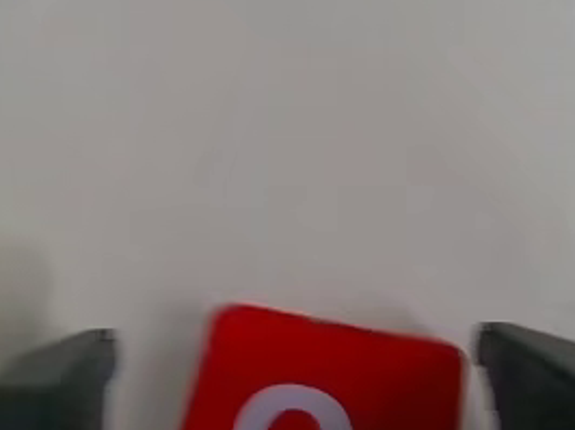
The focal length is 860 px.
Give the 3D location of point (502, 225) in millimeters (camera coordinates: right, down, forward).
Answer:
(31, 2, 123)

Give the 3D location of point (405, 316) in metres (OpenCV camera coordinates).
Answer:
(0.016, 0.014, 0.117)

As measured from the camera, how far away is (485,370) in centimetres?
10.1

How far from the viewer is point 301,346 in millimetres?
103

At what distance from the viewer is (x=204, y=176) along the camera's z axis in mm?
126

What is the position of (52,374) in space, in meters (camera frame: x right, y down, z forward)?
(-0.022, 0.015, 0.078)

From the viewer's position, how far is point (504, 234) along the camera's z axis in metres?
0.12

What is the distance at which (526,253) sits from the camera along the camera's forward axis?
121 millimetres

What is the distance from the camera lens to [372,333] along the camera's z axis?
10.4 centimetres

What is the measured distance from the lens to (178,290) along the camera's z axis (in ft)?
0.39

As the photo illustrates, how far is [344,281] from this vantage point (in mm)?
119

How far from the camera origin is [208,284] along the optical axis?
119 millimetres
